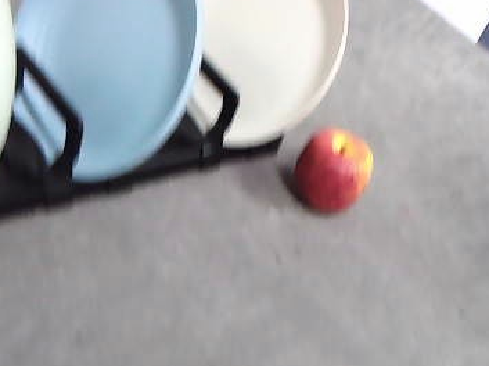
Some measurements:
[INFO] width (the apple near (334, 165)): 6.7 cm
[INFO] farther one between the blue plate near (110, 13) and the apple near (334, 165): The apple
